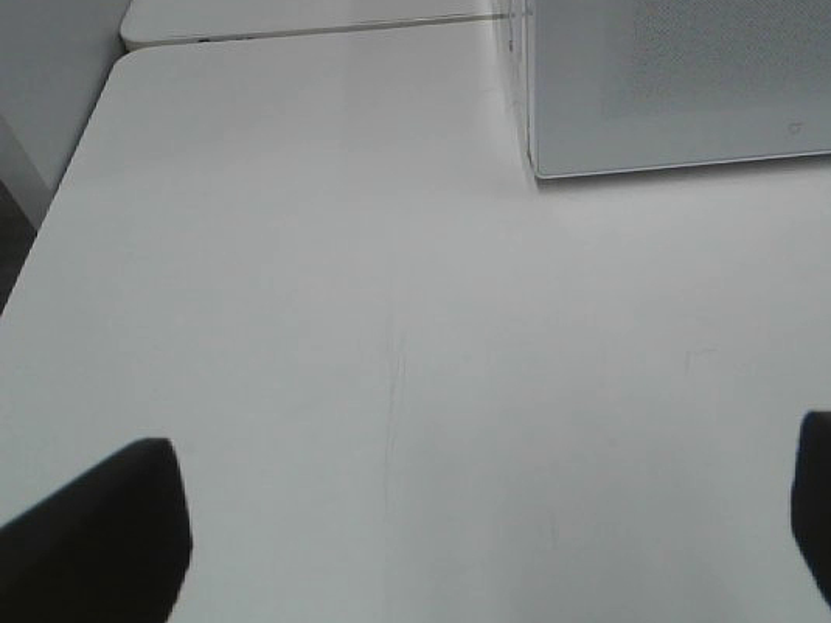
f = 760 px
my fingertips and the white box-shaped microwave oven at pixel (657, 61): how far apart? Approximately 401 mm.
